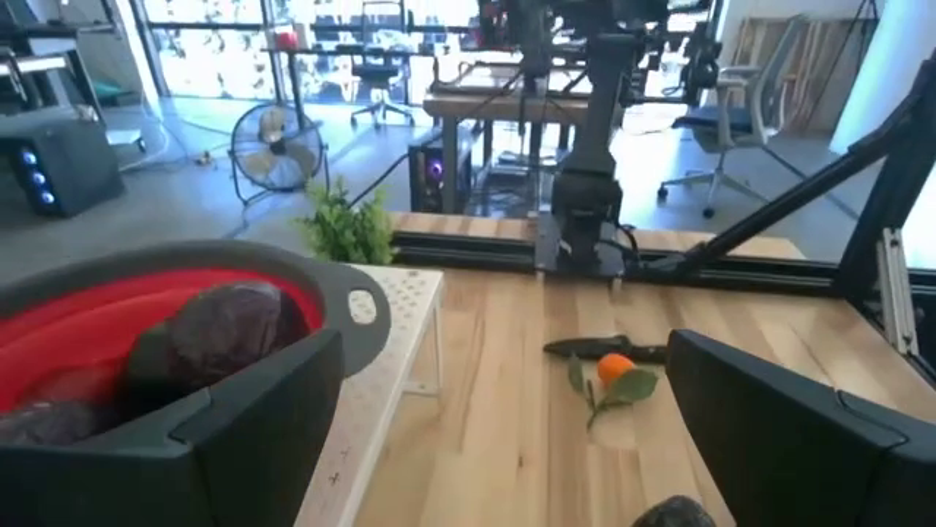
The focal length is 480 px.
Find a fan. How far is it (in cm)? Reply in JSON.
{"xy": [278, 147], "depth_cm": 300.3}
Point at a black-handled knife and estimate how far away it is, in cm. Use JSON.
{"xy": [590, 349], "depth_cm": 52.6}
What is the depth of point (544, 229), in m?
0.76
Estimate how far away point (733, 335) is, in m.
0.56
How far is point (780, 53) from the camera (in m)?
2.55
